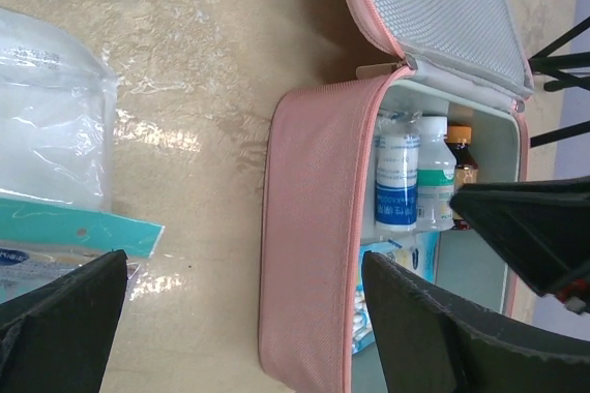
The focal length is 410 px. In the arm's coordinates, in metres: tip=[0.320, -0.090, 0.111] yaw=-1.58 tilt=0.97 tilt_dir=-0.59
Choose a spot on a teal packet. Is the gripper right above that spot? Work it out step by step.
Teal packet: pixel (29, 242)
Going straight down, the gripper lands at: (155, 229)
Offset right in the picture ≈ -0.056 m
Offset up in the picture ≈ -0.001 m
Picture right, in the arm's axes = (cos(yaw), sin(yaw)) = (cos(-1.58), sin(-1.58)) = (-0.009, -1.000)
Picture up, in the arm's axes = (-sin(yaw), cos(yaw)) = (1.000, -0.009)
Move = offset right × picture right + offset up × picture up = -0.056 × (-0.009, -1.000) + (-0.001) × (1.000, -0.009) = (0.000, 0.056) m
Target = tip + move = (0.320, -0.090) + (0.000, 0.056) = (0.320, -0.034) m
Length of the move = √(0.000² + 0.056²) = 0.056 m
Lined up (within 0.02 m)? 0.056 ≥ 0.02, so no
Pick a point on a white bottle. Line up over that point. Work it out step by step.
White bottle: pixel (437, 162)
Going straight down, the gripper lands at: (155, 229)
Offset right in the picture ≈ 0.247 m
Offset up in the picture ≈ 0.034 m
Picture right, in the arm's axes = (cos(yaw), sin(yaw)) = (cos(-1.58), sin(-1.58)) = (-0.009, -1.000)
Picture up, in the arm's axes = (-sin(yaw), cos(yaw)) = (1.000, -0.009)
Move = offset right × picture right + offset up × picture up = 0.247 × (-0.009, -1.000) + 0.034 × (1.000, -0.009) = (0.032, -0.247) m
Target = tip + move = (0.320, -0.090) + (0.032, -0.247) = (0.352, -0.337) m
Length of the move = √(0.032² + (-0.247)²) = 0.249 m
Already lined up (within 0.02 m)? 0.249 ≥ 0.02, so no
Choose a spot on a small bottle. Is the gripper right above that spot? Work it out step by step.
Small bottle: pixel (460, 135)
Going straight down, the gripper lands at: (155, 229)
Offset right in the picture ≈ 0.302 m
Offset up in the picture ≈ 0.060 m
Picture right, in the arm's axes = (cos(yaw), sin(yaw)) = (cos(-1.58), sin(-1.58)) = (-0.009, -1.000)
Picture up, in the arm's axes = (-sin(yaw), cos(yaw)) = (1.000, -0.009)
Move = offset right × picture right + offset up × picture up = 0.302 × (-0.009, -1.000) + 0.060 × (1.000, -0.009) = (0.057, -0.303) m
Target = tip + move = (0.320, -0.090) + (0.057, -0.303) = (0.377, -0.393) m
Length of the move = √(0.057² + (-0.303)²) = 0.308 m
Lined up (within 0.02 m)? 0.308 ≥ 0.02, so no
